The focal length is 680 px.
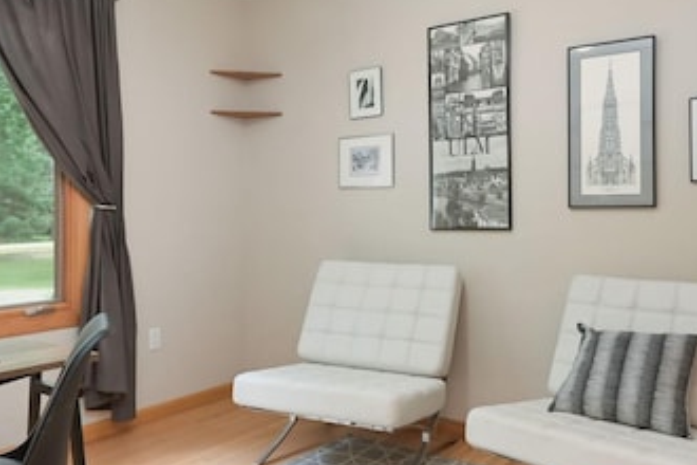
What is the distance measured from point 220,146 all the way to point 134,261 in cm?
93

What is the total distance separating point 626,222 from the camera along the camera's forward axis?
120 inches

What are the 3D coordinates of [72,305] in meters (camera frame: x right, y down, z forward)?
(-1.39, 0.36, 3.48)

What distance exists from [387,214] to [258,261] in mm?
1018

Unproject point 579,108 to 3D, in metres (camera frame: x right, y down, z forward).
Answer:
(1.07, -0.58, 3.14)

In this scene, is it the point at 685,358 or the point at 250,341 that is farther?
the point at 250,341

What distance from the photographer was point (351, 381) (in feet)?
10.3

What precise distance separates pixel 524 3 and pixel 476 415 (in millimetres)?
1974

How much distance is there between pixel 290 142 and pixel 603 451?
261 cm

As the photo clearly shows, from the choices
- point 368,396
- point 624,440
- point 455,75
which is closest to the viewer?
point 624,440

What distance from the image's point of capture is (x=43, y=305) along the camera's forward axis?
336 centimetres

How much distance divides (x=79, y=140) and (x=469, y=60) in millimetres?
2001

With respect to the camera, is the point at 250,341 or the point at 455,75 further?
the point at 250,341

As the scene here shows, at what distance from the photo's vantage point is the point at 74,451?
1.83m

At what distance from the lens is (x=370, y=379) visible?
3.20 meters

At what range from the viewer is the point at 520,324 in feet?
11.1

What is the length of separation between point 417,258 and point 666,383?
60.4 inches

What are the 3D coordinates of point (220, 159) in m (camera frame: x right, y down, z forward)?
(-0.80, -0.46, 4.25)

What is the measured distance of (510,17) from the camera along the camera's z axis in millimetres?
3338

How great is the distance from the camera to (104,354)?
11.4 ft

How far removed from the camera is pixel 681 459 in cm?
214

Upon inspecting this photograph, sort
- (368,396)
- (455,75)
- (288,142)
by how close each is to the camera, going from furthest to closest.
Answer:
(288,142) → (455,75) → (368,396)

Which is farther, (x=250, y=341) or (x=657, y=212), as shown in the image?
(x=250, y=341)
